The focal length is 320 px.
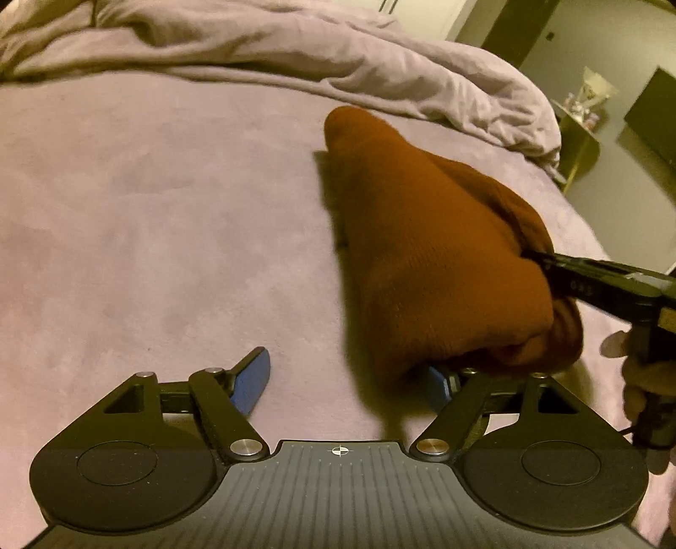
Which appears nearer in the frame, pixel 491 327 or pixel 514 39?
pixel 491 327

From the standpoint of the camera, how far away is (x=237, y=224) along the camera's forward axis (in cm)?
20.6

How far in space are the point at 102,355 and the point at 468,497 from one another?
0.162 metres

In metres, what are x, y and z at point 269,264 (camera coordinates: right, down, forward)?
(-0.043, -0.009, 0.191)

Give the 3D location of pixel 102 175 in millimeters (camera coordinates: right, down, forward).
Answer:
(-195, -86, 195)

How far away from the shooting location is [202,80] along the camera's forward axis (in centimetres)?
35.7

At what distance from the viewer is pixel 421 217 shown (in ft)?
0.510

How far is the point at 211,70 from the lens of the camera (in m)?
0.360

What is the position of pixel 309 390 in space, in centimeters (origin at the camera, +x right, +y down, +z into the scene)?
(-1.5, 5.4, 14.8)

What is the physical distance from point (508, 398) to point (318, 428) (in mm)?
88

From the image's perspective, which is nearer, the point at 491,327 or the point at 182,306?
the point at 491,327

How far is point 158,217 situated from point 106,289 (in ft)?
0.212

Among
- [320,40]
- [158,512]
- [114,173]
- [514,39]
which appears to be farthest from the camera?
[514,39]

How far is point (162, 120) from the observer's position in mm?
265

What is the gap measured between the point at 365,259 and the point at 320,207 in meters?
0.095

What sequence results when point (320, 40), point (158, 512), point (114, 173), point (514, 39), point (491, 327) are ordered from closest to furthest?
point (158, 512) → point (491, 327) → point (114, 173) → point (320, 40) → point (514, 39)

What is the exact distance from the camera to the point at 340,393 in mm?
151

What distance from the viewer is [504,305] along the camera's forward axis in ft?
0.403

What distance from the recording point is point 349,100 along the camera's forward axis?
43.2 cm

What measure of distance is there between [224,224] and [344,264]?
0.086 meters

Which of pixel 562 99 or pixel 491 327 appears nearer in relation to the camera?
pixel 491 327

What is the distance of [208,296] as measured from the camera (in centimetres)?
16.3

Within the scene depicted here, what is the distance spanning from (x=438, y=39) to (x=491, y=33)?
76.65 inches
